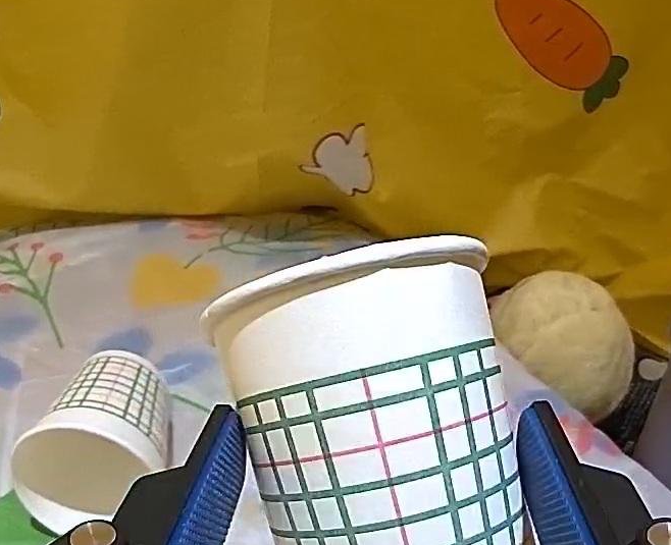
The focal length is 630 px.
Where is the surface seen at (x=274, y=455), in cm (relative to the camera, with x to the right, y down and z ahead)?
(-1.1, 3.2, 10.4)

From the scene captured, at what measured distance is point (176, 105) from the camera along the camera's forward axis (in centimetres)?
40.2

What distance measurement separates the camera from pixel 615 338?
0.47 metres

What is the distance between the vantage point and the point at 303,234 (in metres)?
0.49

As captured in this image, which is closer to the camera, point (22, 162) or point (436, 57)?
point (22, 162)

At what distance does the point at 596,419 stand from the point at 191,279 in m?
0.34

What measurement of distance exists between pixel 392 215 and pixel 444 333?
0.41 meters

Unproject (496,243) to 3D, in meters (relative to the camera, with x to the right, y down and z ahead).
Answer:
(0.154, -0.028, 0.583)

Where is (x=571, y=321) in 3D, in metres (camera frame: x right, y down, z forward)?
(0.187, 0.039, 0.469)

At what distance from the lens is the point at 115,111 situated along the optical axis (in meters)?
0.40

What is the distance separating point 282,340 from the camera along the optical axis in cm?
10.1

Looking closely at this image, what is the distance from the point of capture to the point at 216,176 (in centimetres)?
44.4

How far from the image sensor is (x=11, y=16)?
1.214 feet

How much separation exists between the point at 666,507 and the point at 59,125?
0.46 metres

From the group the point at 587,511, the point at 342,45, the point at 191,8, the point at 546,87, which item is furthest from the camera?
the point at 546,87

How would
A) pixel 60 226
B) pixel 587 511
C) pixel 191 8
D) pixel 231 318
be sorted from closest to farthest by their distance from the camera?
1. pixel 587 511
2. pixel 231 318
3. pixel 191 8
4. pixel 60 226

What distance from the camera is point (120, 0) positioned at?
0.35 m

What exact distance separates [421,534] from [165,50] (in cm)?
36.0

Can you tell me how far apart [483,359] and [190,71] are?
13.34 inches

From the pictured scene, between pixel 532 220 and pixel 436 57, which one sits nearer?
pixel 436 57

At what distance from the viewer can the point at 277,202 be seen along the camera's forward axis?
0.47 m

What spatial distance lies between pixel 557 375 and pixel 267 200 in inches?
10.36

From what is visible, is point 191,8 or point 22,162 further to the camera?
point 22,162
